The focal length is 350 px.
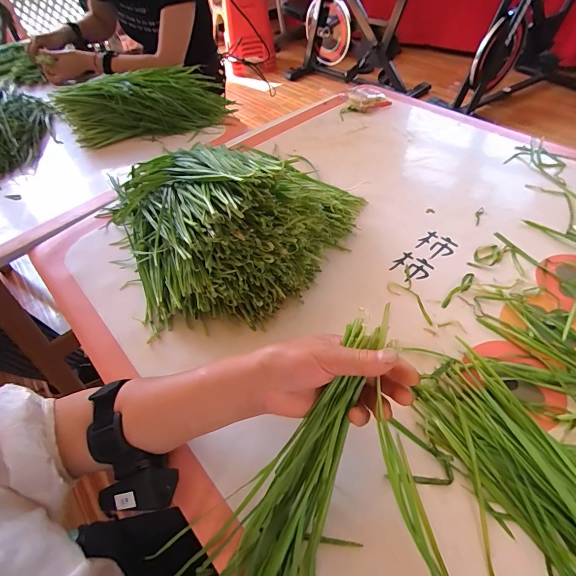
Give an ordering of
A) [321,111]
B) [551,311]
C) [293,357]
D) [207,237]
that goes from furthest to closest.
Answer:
[321,111] > [551,311] > [207,237] > [293,357]

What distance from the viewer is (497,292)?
421 millimetres

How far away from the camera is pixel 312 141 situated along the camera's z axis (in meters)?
0.672

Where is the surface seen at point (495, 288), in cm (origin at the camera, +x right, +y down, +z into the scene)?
(25.4, 0.0, 42.5)

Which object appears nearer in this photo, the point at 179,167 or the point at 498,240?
the point at 179,167

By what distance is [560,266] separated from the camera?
44.1 centimetres

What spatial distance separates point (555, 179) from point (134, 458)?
0.700m

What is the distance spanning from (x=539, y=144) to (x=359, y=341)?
0.598 metres

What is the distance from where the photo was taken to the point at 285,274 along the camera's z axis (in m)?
0.413

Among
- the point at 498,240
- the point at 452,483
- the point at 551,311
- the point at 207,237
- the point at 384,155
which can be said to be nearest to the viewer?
the point at 452,483

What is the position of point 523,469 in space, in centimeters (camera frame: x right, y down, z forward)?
(20.1, 15.6, 29.7)

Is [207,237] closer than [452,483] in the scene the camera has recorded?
No

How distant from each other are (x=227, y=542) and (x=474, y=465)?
8.69 inches

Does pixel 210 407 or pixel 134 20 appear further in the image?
pixel 134 20

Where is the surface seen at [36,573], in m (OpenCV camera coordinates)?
(-0.163, 0.185, 0.224)

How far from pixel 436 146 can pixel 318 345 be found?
0.542 meters

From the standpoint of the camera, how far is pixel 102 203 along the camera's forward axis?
58.7 centimetres

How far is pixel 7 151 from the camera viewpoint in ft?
2.237

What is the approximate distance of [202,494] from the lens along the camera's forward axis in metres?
0.314

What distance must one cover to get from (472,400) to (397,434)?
8.0 cm

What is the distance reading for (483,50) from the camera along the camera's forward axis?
187.8 centimetres

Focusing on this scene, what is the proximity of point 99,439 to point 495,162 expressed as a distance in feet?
2.267

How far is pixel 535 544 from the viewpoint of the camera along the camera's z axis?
0.893 feet
